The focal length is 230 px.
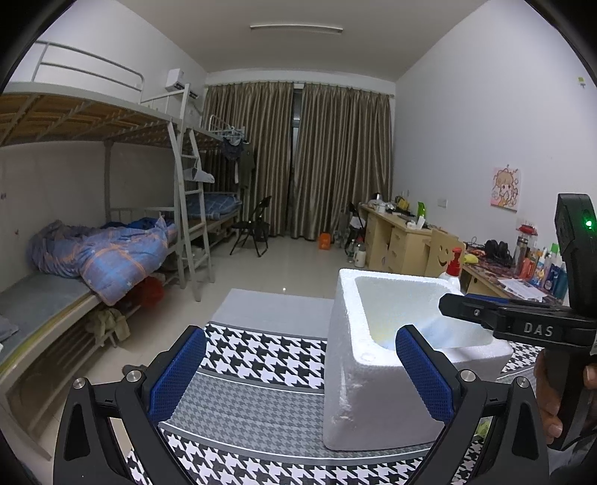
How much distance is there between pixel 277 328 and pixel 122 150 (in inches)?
104.87

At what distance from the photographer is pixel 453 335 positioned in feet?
0.771

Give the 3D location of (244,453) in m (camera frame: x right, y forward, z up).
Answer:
(-0.063, 0.184, -0.217)

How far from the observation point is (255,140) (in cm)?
337.5

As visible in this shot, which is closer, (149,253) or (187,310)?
(149,253)

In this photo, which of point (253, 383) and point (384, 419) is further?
point (253, 383)

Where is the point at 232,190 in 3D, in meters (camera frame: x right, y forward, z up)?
(-1.151, 3.645, 1.168)

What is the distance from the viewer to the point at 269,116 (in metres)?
3.229

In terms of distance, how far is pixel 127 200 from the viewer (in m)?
2.004

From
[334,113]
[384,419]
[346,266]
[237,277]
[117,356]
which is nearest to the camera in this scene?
[384,419]

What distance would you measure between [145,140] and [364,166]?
3.212 m

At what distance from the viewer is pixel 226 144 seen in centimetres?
248.9

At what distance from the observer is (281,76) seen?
2.979 meters

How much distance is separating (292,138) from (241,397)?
392.1 cm

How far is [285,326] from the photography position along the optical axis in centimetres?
43.3

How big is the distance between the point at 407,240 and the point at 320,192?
2180 millimetres

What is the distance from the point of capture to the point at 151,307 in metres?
1.572

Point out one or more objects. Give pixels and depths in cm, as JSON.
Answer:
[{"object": "crumpled blue quilt", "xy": [112, 250], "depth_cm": 93.4}, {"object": "black-and-white houndstooth cloth", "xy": [261, 358], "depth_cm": 34.5}, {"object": "black folding chair", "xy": [256, 228], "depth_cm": 325.7}]
